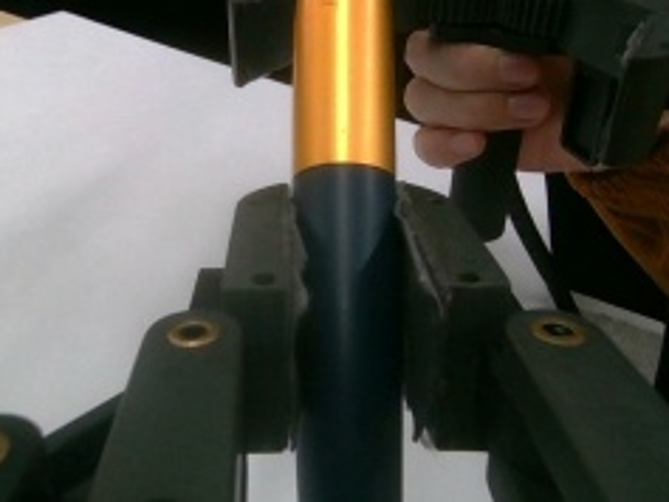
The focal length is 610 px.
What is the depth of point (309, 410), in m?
0.08
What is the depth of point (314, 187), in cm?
8.5
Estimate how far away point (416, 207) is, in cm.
8.7
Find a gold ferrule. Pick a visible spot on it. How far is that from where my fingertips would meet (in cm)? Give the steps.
Where the fingertips would meet: pixel (335, 237), depth ≈ 11.4 cm
Gold ferrule: pixel (342, 77), depth ≈ 8.8 cm
Forward = object depth - fingertip depth = 8.8 - 11.4 = -2.6 cm
Right of the fingertips ≈ -0.1 cm
Down from the fingertips ≈ -2.5 cm
Total distance = sqrt(forward^2 + right^2 + down^2) = sqrt((-2.6)^2 + (-0.1)^2 + (-2.5)^2) = 3.6 cm
